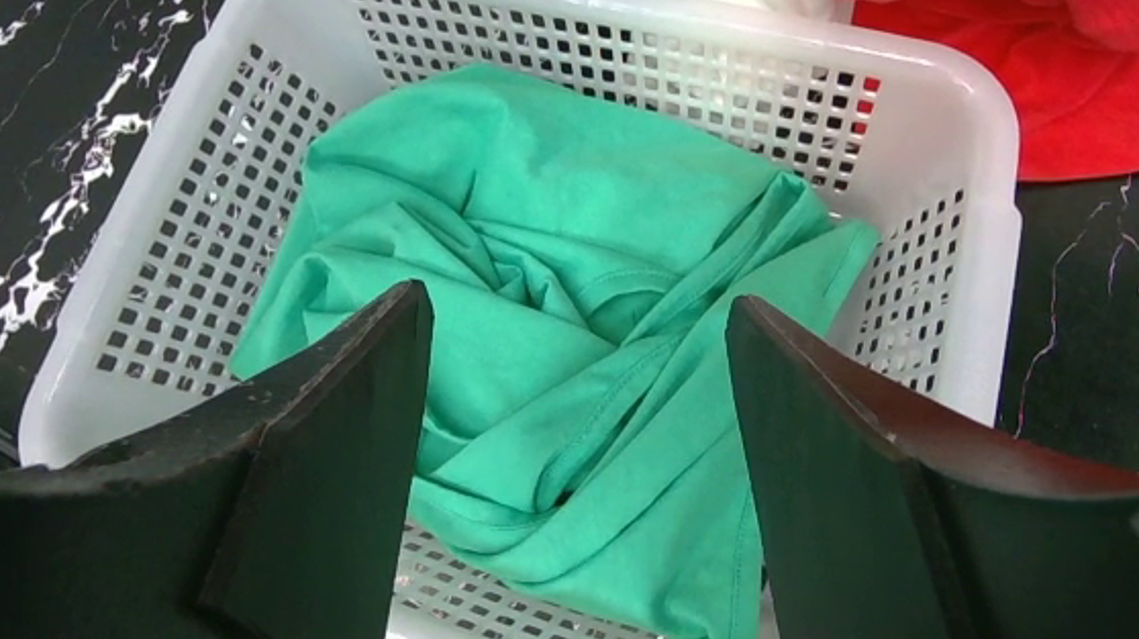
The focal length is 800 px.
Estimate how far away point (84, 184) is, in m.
0.483
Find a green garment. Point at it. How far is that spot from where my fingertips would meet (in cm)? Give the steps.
Where the fingertips would meet: at (570, 315), depth ~ 14.9 cm
Green garment: at (582, 233), depth ~ 33.7 cm
Ahead = object depth - fingertip depth = 33.7 - 14.9 = 18.8 cm
Right of the fingertips ~ 0.3 cm
Down from the fingertips ~ -1.0 cm
Straight-line distance = sqrt(ahead**2 + right**2 + down**2) = sqrt(18.8**2 + 0.3**2 + (-1.0)**2) = 18.8 cm
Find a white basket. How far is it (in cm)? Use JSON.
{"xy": [895, 125], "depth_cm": 33.4}
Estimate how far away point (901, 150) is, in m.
0.340
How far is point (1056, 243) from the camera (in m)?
0.375
